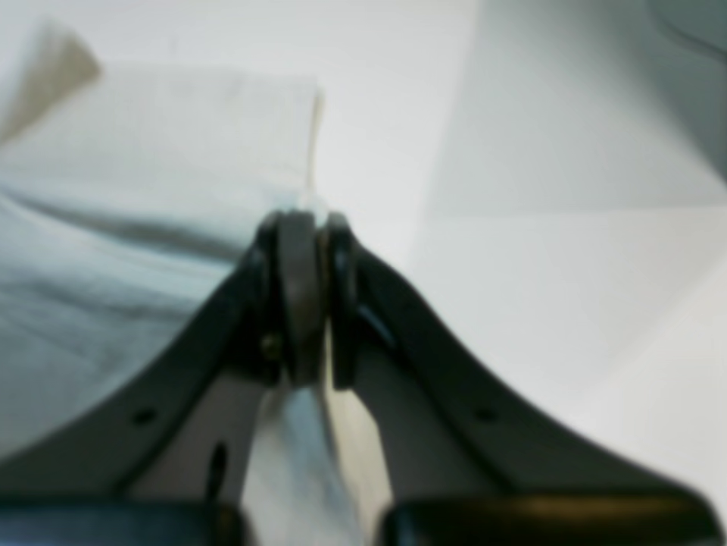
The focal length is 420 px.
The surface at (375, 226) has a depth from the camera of 0.224 meters.
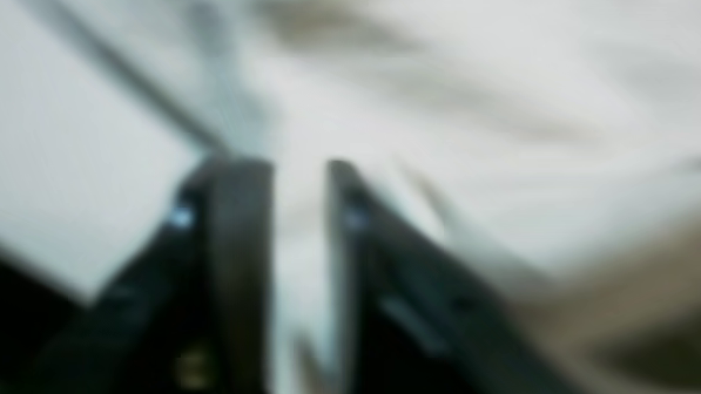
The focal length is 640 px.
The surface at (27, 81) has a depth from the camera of 0.242 meters.
